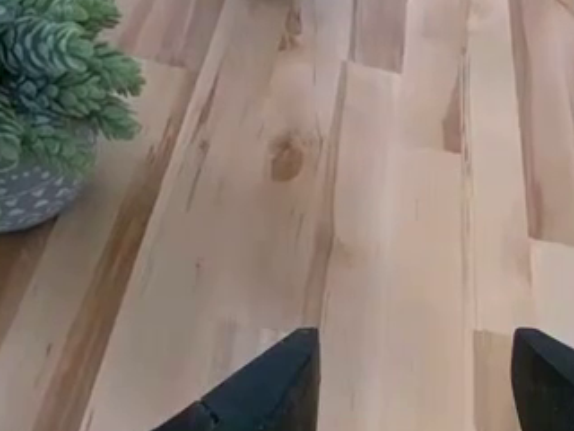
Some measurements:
**Is the distance from the camera to point (476, 29) greater than the distance to point (171, 114)? Return a boolean.**
true

**Hey, which is nearer the camera, point (266, 9) or point (15, 369)?**
point (15, 369)

**Pick the nearer of point (533, 412) and point (325, 387).**
point (533, 412)

**Does point (277, 196) fall at a range of less than 230 mm from the camera? Return a boolean.**
false

**I'm wondering how far point (325, 387) is from point (277, 196). Report lengths in mm. Just the number.**
115

**I want to know how far point (15, 369) is from point (533, 412). Report lengths in mm. Just the number.**
245

